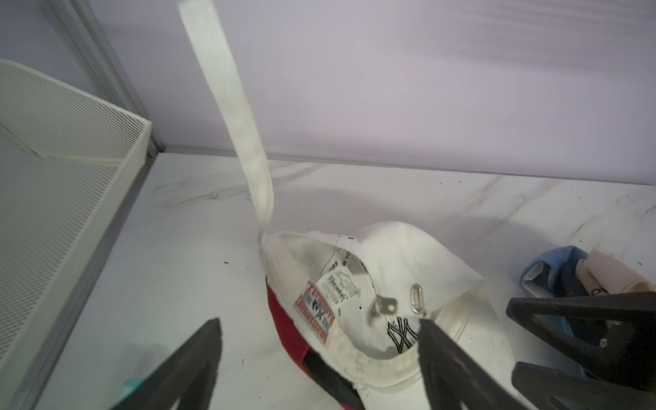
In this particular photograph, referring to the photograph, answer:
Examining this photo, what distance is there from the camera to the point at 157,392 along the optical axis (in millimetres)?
58

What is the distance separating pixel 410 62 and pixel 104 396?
531 millimetres

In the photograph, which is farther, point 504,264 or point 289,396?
point 504,264

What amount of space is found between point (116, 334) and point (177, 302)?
6.7 centimetres

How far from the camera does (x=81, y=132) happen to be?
0.203 metres

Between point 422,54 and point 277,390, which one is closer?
point 277,390

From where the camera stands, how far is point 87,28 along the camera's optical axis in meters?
0.280

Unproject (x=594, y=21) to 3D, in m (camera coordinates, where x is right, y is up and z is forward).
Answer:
(0.340, 0.220, 0.302)

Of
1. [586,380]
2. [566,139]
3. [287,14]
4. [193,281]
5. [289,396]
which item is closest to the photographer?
[586,380]

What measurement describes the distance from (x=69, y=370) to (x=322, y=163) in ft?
1.373

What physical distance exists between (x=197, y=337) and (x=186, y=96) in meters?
0.405

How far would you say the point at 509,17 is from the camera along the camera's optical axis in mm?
296

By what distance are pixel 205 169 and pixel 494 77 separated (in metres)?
0.492

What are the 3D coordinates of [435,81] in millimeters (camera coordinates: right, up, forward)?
(165, 179, 358)

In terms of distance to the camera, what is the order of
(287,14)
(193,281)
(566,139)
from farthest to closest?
(566,139)
(193,281)
(287,14)

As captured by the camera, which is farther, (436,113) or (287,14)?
(436,113)

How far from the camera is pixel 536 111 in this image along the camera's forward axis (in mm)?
405

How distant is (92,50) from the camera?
29.6 centimetres

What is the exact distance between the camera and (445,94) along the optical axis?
377mm

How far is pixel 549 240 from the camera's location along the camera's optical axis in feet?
1.403

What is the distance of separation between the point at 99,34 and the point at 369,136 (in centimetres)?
41.4

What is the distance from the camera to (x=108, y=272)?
0.302 m

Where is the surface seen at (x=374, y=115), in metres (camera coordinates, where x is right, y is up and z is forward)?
(0.080, 0.146, 0.404)
